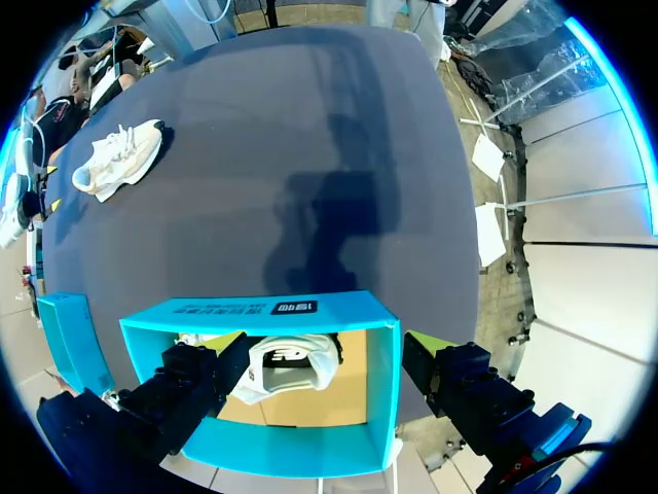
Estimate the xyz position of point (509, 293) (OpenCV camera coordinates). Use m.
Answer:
(1.346, 0.311, 1.167)

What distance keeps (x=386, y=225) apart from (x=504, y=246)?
54.49 inches

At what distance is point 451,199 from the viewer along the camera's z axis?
34.5 cm

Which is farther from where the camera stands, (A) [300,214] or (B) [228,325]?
(A) [300,214]

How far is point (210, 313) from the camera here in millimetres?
249

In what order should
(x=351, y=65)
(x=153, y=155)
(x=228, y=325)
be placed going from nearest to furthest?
(x=228, y=325), (x=153, y=155), (x=351, y=65)

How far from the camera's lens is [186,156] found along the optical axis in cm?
32.4

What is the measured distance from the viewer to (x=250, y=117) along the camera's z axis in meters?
0.326

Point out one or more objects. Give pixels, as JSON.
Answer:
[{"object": "shoe", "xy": [118, 159]}]

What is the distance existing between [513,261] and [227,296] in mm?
1734

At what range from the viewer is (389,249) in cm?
34.2

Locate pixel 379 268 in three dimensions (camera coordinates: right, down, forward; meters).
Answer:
(0.084, 0.026, 0.342)

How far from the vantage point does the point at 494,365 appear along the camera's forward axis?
3.899 ft

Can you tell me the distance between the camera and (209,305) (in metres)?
0.290

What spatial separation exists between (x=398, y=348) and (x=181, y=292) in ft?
1.203

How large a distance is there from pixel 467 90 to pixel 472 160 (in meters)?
0.698

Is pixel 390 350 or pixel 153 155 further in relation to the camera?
pixel 153 155

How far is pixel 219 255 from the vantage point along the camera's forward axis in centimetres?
33.2
